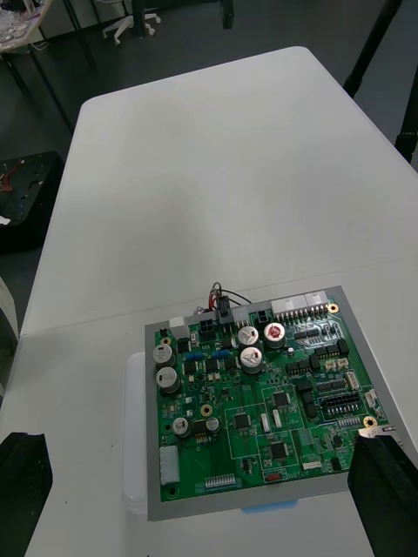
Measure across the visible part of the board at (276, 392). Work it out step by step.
Actual span ≈ 17.1 cm
Endpoints: (158, 412), (368, 377)
Apparent span = √((368 - 158)² + (412 - 377)²) = 213 px
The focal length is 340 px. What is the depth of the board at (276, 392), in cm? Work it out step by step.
Distance = focal length · actual span / apparent span = 340 · 17.1 / 213 = 27.3 cm
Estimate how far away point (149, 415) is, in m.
0.282
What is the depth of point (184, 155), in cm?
77.9
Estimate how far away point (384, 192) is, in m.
0.590
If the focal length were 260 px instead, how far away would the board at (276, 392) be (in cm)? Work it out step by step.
Distance = focal length · actual span / apparent span = 260 · 17.1 / 213 = 20.9 cm
